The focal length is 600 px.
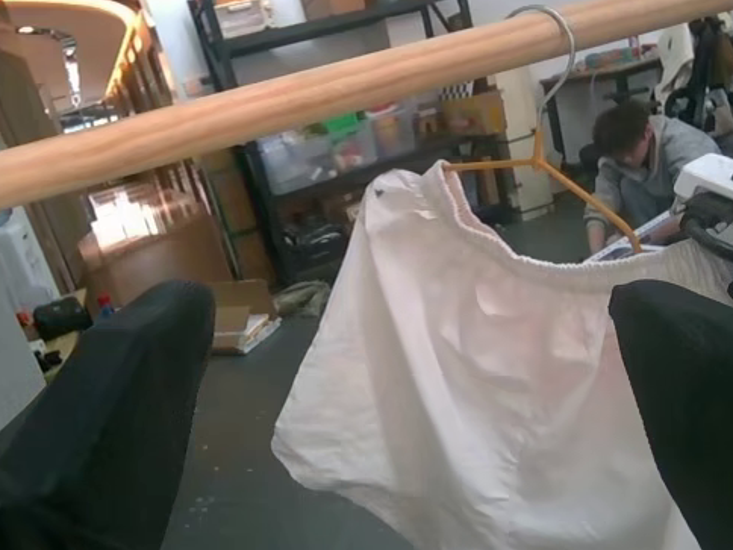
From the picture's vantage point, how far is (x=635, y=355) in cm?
9.4

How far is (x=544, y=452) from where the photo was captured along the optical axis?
1.388 feet

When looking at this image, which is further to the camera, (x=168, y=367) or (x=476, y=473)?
(x=476, y=473)

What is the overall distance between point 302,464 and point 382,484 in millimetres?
85

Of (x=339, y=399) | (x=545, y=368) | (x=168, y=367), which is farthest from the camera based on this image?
(x=339, y=399)

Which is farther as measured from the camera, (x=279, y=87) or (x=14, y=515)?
(x=279, y=87)

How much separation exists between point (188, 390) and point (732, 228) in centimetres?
28.8

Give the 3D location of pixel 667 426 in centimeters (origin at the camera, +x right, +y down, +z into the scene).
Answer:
(4.4, 2.2, 8.8)

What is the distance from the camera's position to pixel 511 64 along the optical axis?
32.7 centimetres

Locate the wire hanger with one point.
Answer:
[548, 170]

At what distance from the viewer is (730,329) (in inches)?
3.00

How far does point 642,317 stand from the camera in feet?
0.299

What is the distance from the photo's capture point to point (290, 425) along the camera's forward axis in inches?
22.94

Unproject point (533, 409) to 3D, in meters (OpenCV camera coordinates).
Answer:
(0.117, 0.094, 0.420)

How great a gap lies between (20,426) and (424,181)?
374 mm

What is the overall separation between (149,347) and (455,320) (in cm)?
38.0

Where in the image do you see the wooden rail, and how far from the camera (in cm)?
(335,87), 30.6 cm

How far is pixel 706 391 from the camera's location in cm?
7.7

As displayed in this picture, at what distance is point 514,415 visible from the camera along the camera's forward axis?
432 millimetres
